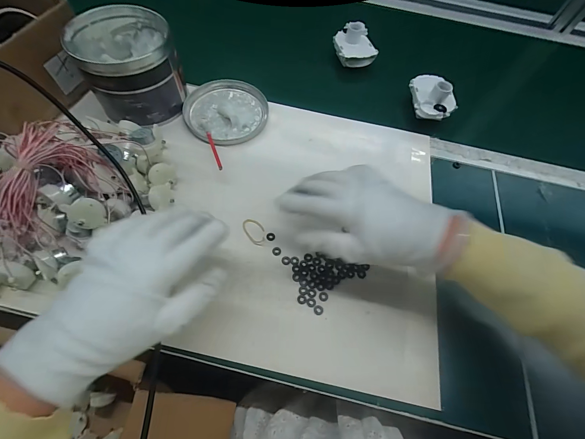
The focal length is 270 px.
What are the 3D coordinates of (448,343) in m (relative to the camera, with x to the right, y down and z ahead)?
(0.180, 0.143, 0.314)

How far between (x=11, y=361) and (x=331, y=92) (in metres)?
0.573

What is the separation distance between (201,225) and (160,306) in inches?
3.18

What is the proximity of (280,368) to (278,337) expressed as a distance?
3.0 cm

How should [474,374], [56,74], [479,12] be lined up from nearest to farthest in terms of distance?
[474,374] < [56,74] < [479,12]

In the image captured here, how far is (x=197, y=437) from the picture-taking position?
0.379 m

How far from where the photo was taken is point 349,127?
17.52 inches

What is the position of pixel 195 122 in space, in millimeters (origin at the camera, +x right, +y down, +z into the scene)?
(-149, -148, 417)

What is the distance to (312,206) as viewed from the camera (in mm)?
274

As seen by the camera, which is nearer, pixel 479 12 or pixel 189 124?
pixel 189 124

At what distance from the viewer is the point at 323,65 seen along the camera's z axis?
52.5 cm

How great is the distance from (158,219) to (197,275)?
0.065 m

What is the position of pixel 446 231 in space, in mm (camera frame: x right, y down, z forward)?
(133, 11, 235)

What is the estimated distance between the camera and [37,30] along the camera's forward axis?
13.50 inches

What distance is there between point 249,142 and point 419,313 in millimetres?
327

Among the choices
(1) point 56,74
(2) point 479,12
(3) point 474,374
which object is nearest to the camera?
(3) point 474,374

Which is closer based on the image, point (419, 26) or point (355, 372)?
point (355, 372)

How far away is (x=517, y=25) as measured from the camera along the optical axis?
2.175ft

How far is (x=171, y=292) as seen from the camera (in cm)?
21.7

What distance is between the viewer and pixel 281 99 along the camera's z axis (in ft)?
1.804

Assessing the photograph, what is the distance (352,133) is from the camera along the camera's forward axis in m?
0.440

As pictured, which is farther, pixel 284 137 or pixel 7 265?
pixel 284 137

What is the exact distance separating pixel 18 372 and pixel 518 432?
0.426m
